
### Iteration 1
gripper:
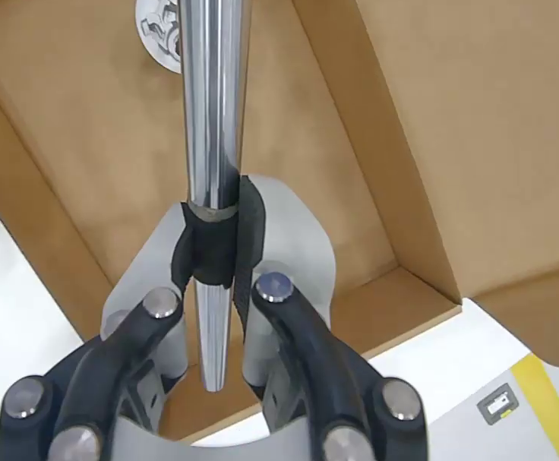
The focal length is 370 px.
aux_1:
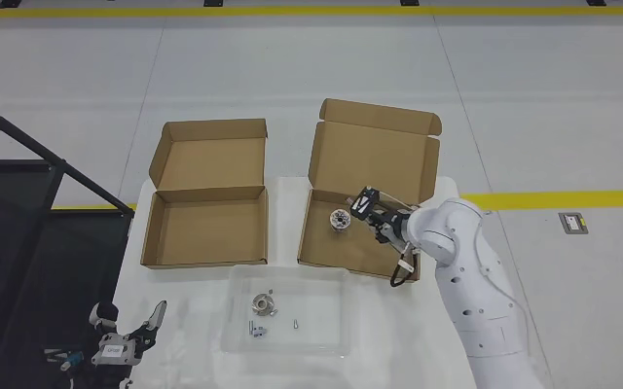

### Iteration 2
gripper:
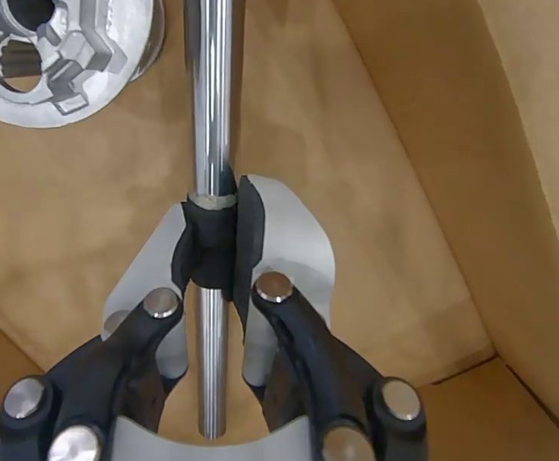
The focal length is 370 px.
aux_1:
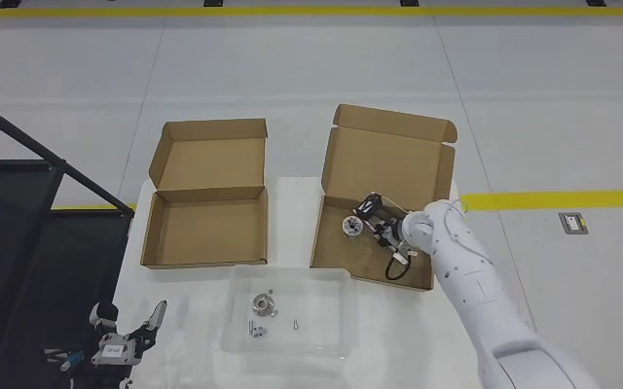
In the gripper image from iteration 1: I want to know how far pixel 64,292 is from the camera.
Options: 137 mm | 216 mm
216 mm
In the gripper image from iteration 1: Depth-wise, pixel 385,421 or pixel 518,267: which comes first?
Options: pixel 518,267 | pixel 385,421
pixel 385,421
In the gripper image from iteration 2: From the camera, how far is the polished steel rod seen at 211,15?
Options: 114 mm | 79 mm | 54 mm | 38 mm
79 mm
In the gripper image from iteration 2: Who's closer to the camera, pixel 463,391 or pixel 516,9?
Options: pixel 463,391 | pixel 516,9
pixel 516,9
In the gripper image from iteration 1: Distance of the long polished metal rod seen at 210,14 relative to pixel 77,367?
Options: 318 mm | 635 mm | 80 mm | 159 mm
80 mm
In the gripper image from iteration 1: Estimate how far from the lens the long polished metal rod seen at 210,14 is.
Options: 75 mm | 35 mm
75 mm
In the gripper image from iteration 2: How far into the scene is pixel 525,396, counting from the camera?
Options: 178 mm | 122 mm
178 mm
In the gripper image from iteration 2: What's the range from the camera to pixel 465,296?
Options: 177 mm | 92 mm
177 mm
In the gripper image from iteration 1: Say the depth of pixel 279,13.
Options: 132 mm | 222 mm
222 mm
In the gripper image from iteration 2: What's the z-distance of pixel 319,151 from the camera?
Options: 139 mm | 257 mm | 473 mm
139 mm
